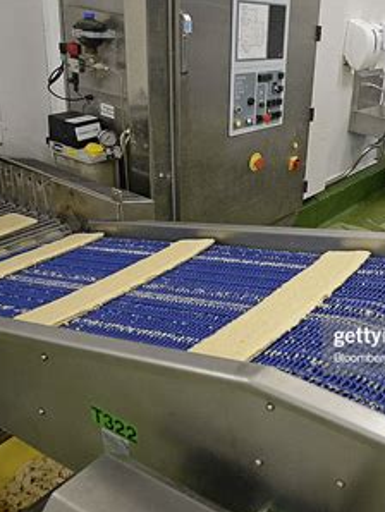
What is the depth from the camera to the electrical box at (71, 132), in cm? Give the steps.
Opposite edges: (47, 118), (101, 130)
Physical span across the view ≈ 21.6 cm
Span in the image = sqrt((101 - 47)^2 + (130 - 118)^2) = 55 px
Focal length ≈ 540 px
Depth = focal length * physical span / span in the image = 540 * 21.6 / 55 = 212.1 cm
